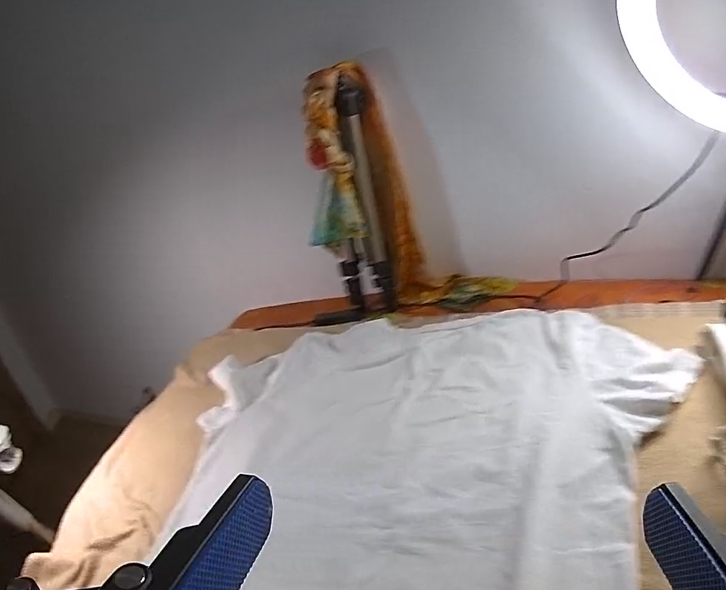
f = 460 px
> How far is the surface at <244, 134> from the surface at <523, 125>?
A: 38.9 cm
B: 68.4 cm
A
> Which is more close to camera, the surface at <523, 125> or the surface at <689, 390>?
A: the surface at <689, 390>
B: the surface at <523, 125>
A
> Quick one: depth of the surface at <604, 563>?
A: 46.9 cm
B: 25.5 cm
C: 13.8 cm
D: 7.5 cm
B
